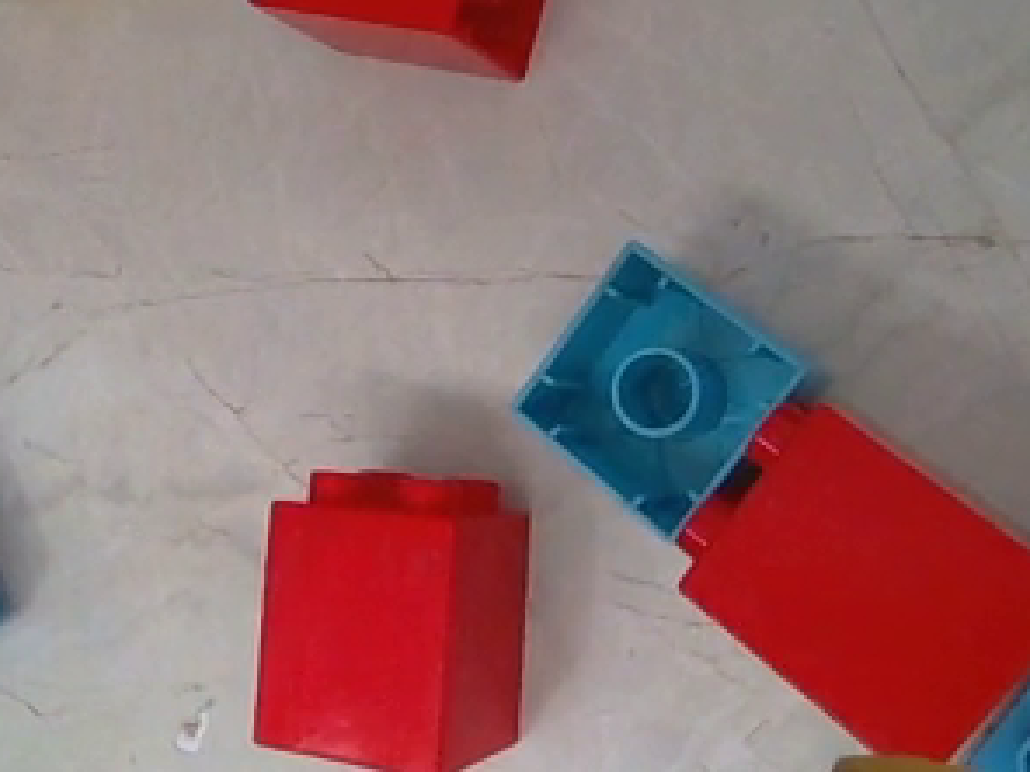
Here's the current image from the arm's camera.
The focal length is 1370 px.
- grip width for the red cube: 4.3 cm
